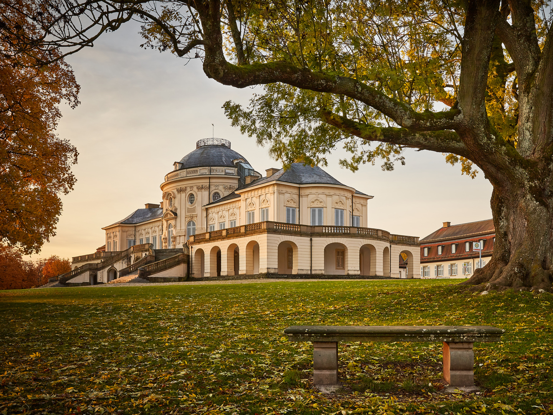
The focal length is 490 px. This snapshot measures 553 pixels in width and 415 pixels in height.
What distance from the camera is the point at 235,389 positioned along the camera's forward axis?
6.38m

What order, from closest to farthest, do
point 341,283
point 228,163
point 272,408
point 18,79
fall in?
point 272,408
point 18,79
point 341,283
point 228,163

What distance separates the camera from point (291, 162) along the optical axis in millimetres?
16688

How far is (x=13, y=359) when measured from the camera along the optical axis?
8055 millimetres

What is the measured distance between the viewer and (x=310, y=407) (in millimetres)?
5605

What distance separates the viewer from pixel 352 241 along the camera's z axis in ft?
144

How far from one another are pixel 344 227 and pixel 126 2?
35.4 meters

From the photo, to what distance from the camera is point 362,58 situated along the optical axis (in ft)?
47.8

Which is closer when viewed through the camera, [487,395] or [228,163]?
[487,395]

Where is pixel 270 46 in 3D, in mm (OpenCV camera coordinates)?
(-157, -4230, 13016)

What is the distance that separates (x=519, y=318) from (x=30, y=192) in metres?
16.8

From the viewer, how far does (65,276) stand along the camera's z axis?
2281 inches

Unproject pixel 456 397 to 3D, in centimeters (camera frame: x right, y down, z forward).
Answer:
(215, 227, 592)

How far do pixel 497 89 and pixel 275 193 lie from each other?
32.0m

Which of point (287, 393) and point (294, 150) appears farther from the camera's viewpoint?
point (294, 150)

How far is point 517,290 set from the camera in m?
12.6

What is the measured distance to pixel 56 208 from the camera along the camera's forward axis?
63.6ft

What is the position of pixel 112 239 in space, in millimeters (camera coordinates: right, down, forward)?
(-26163, 5049, 78812)

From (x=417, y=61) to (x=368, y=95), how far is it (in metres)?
3.84

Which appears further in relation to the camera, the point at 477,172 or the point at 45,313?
the point at 477,172

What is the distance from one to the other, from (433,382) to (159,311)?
32.8ft

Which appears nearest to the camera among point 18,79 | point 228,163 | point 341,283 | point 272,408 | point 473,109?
point 272,408

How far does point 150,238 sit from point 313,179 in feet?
104
